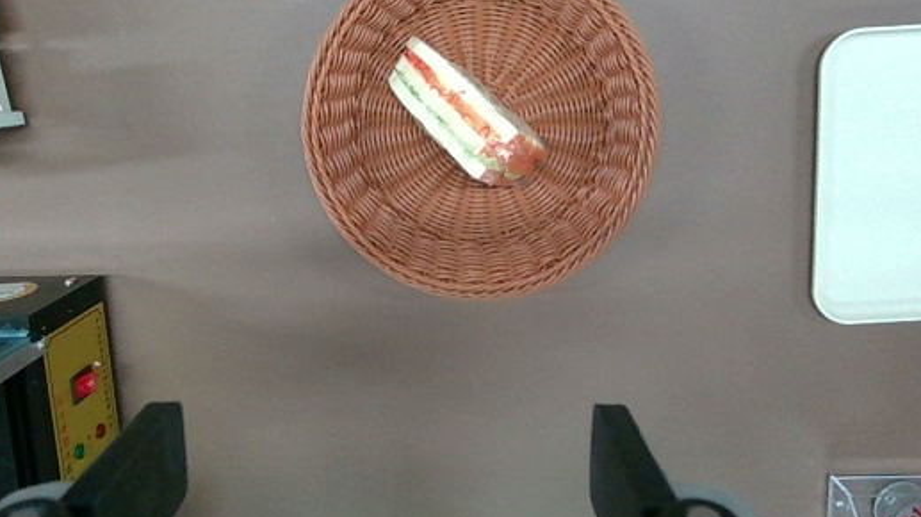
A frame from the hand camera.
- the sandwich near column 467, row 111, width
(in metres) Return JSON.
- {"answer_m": 0.053}
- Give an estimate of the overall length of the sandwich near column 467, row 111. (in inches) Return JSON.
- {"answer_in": 5.7}
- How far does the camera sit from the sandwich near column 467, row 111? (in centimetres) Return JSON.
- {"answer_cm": 51.7}
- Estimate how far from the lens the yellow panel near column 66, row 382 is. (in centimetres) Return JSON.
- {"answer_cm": 59.1}
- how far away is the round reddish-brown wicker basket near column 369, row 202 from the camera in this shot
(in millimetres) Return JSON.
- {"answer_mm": 614}
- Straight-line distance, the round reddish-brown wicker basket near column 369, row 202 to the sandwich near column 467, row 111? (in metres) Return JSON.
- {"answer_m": 0.145}
